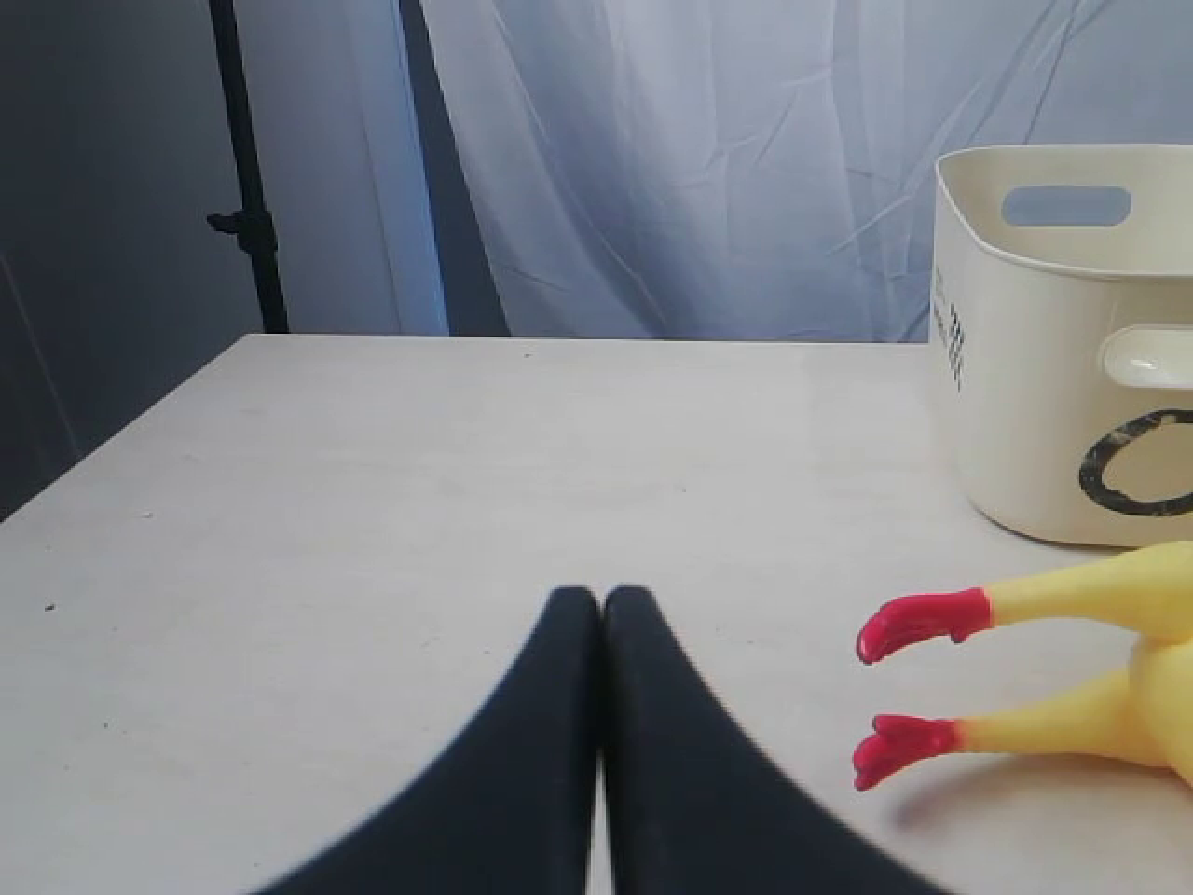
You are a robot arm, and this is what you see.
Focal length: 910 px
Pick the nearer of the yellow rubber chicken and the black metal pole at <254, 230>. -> The yellow rubber chicken.
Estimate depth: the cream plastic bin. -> 15.4 in.
